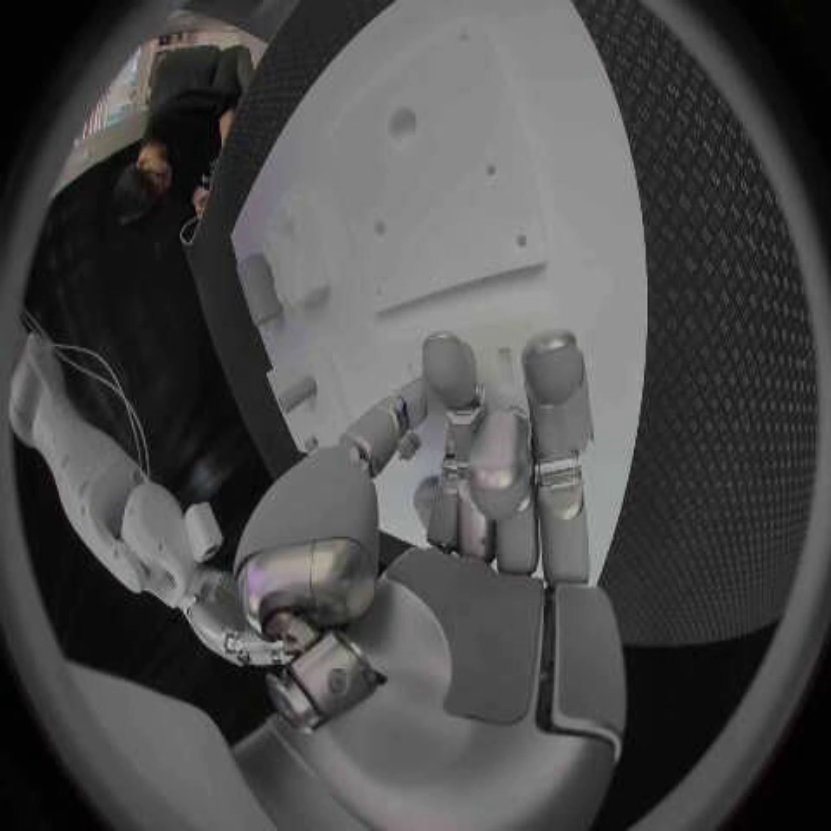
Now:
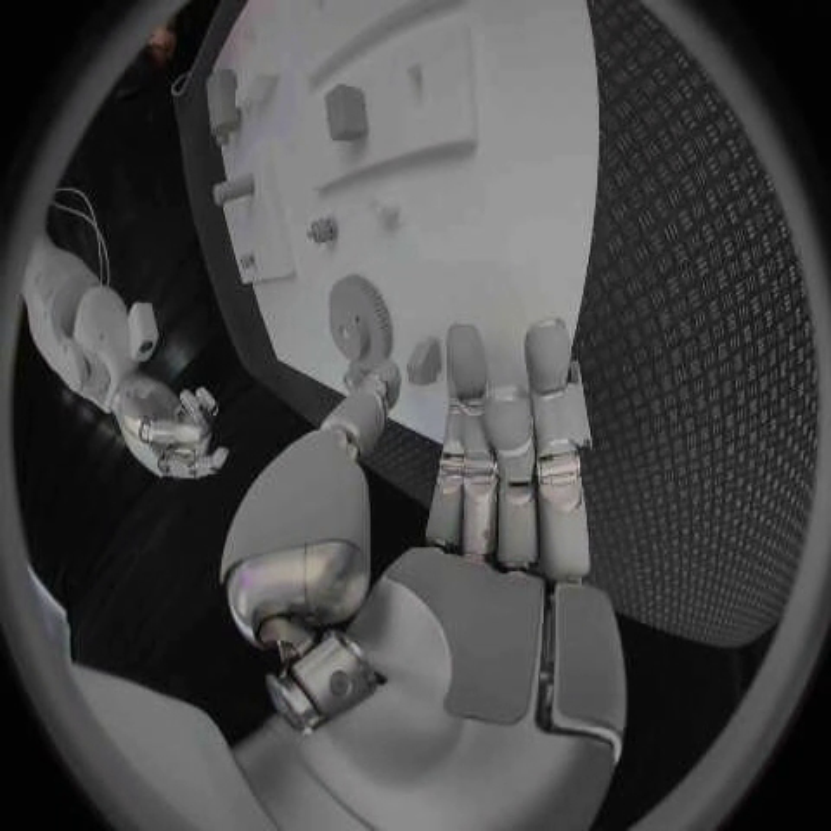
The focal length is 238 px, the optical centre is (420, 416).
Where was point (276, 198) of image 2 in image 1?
[342, 402]
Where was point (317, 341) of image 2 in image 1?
[392, 512]
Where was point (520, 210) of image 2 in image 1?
[593, 447]
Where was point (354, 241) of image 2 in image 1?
[439, 454]
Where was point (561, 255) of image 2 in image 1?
[621, 471]
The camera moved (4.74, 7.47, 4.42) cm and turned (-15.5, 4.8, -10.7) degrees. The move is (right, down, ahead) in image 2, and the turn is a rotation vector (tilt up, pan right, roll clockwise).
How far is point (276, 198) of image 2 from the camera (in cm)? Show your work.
In image 1: (342, 402)
Lens distortion: too large to triangulate
Depth by eye ≈ 15.6 cm
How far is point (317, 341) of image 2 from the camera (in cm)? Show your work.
In image 1: (392, 512)
Lens distortion: too large to triangulate
Depth by eye ≈ 25.1 cm
